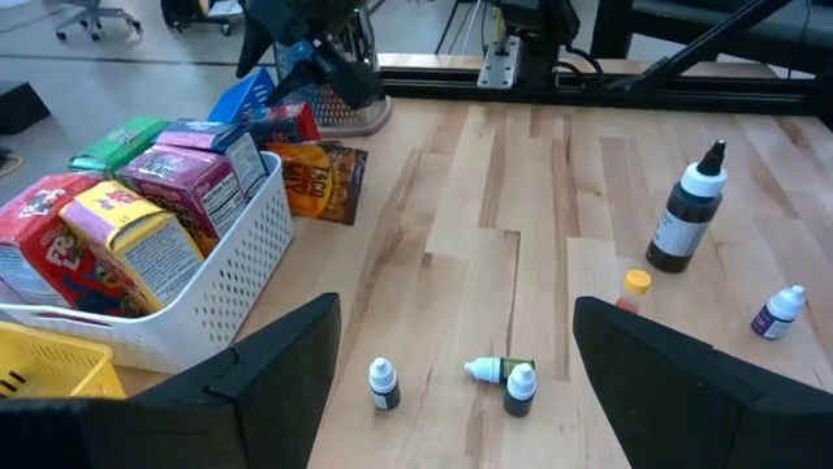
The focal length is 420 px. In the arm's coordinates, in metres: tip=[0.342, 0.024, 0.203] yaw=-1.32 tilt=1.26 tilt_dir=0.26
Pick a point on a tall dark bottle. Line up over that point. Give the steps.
Tall dark bottle: pixel (695, 197)
Spot straight below the gripper: below the image
Error right in the image ≈ 0.195 m
Error up in the image ≈ 0.193 m
Image right, in the arm's axes = (cos(yaw), sin(yaw)) = (cos(-1.32), sin(-1.32)) = (0.248, -0.969)
Image up, in the arm's axes = (-sin(yaw), cos(yaw)) = (0.969, 0.248)
Move = error right × image right + error up × image up = 0.195 × (0.248, -0.969) + 0.193 × (0.969, 0.248) = (0.235, -0.141) m
Goal = tip + move = (0.342, 0.024) + (0.235, -0.141) = (0.577, -0.117) m
Distance to move = √(0.235² + (-0.141)²) = 0.274 m
Lined up before the move (within 0.02 m)? 0.274 ≥ 0.02, so no
